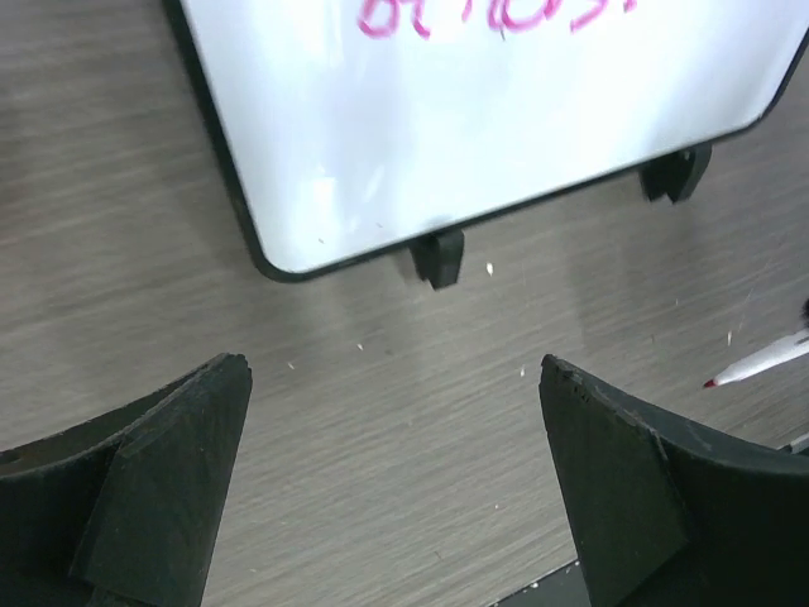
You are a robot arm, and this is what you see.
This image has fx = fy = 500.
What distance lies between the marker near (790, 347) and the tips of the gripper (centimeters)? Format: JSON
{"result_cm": 18.5}
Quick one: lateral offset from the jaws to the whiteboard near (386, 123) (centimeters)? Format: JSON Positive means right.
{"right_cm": -0.3}
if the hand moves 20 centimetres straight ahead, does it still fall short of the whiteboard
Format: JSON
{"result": false}
